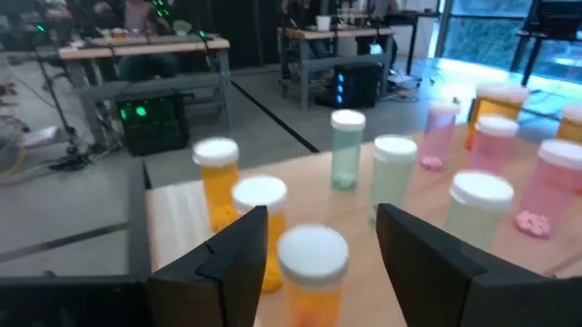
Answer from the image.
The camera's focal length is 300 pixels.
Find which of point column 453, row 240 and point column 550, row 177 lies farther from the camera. point column 550, row 177
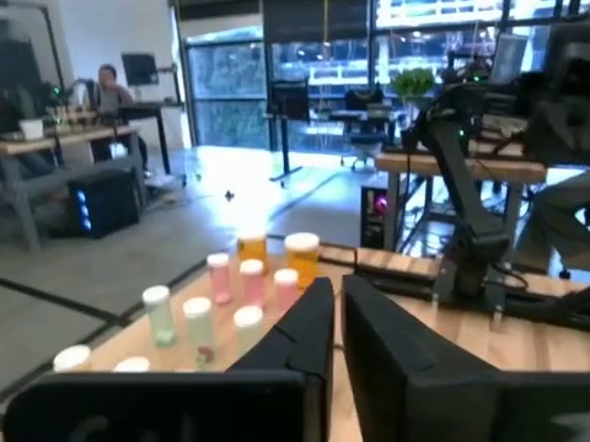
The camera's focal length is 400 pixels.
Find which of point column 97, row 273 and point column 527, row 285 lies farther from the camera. point column 97, row 273
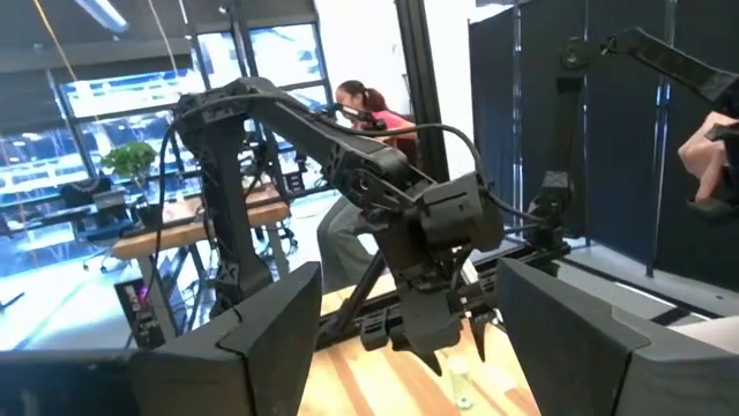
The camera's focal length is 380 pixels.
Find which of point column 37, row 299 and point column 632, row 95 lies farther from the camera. point column 37, row 299
